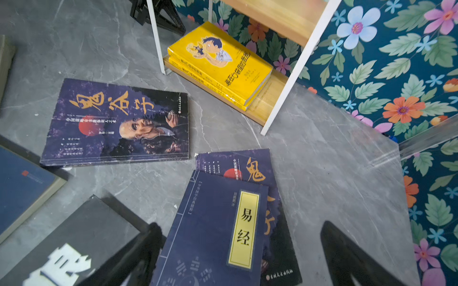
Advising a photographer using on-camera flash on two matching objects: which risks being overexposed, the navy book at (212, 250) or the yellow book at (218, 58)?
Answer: the navy book
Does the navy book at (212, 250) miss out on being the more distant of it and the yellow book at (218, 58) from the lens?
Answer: yes
